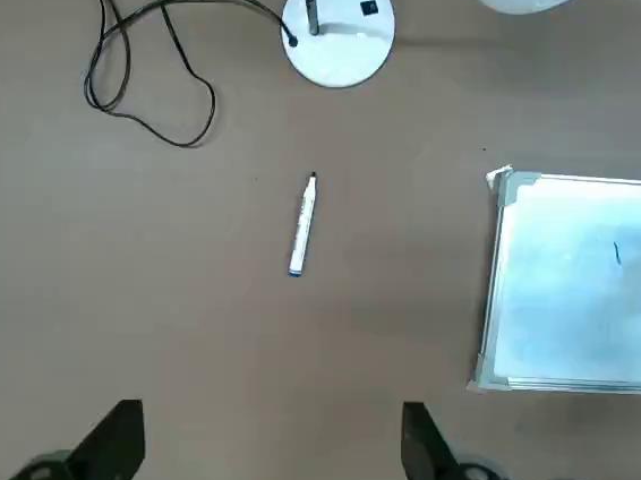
| the marker at (x=301, y=226) position wrt fingertips | Right by 0.2 inches, up by 1.9 inches, forward by 16.7 inches. |
